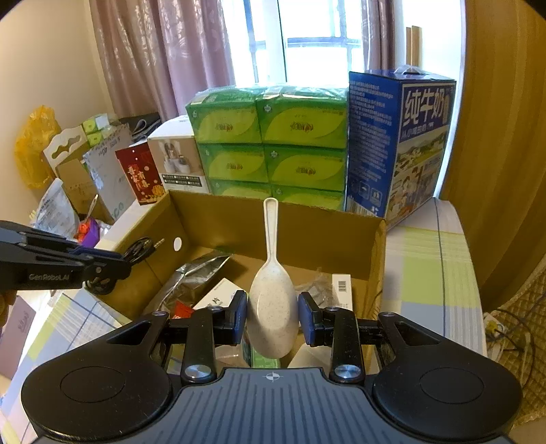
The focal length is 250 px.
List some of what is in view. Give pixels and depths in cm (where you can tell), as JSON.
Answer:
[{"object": "bright window", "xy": [317, 41]}, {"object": "speckled cream plastic rice scoop", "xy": [271, 290], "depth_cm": 12.3}, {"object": "blue milk carton box", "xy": [399, 143], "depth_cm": 31.0}]

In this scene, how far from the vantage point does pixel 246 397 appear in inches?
1.94

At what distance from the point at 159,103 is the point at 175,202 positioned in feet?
4.101

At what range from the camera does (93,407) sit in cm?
3.6

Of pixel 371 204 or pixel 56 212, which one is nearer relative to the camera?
pixel 371 204

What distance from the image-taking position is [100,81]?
1271 millimetres

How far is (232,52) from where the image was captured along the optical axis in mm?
1062

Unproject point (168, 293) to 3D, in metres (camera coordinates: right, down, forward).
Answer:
(-0.148, 0.080, 0.338)

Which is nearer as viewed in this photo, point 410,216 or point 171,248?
point 171,248

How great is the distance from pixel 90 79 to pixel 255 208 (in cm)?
186.2

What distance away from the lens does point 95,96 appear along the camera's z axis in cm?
128.8

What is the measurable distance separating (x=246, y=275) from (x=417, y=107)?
1.220 ft

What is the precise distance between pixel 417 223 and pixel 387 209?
11.7 centimetres

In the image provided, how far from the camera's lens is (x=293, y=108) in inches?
12.98

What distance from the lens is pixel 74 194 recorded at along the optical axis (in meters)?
0.952

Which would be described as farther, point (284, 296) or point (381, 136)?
point (381, 136)

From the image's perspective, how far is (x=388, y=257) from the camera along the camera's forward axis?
401 millimetres

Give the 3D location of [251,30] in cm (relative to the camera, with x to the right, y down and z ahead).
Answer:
(-11.4, -115.3, 108.1)
